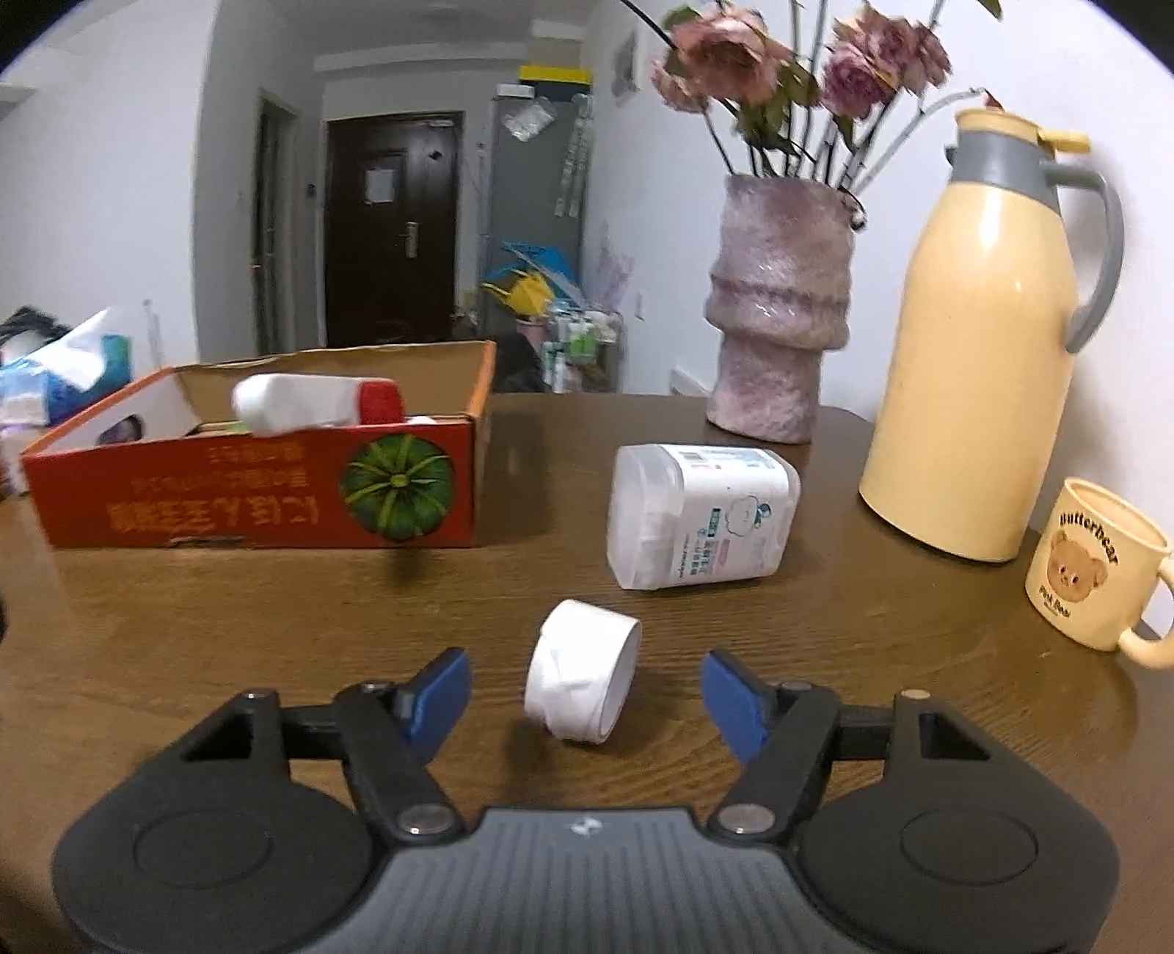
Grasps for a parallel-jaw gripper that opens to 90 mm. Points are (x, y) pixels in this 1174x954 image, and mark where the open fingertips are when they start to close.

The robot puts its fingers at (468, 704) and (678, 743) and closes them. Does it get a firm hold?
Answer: Yes

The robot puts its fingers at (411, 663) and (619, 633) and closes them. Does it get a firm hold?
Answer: No

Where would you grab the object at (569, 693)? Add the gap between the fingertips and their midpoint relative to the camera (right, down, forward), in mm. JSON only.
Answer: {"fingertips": [[512, 682], [653, 721]], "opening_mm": 51, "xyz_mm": [-3, 59, 180]}

